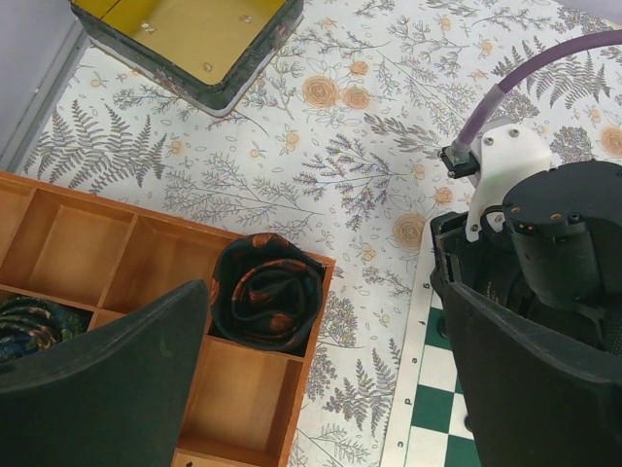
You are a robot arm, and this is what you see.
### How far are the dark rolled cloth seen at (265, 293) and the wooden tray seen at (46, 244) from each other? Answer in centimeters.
Approximately 21.0 cm.

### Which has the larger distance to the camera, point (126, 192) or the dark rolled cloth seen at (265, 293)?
Point (126, 192) is further.

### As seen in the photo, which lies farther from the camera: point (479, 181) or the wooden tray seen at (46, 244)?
Farther: the wooden tray seen at (46, 244)

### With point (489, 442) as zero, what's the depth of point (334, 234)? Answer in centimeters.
by 31.2 cm

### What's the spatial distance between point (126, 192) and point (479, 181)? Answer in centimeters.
Close to 32.0 cm.

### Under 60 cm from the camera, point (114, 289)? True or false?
true

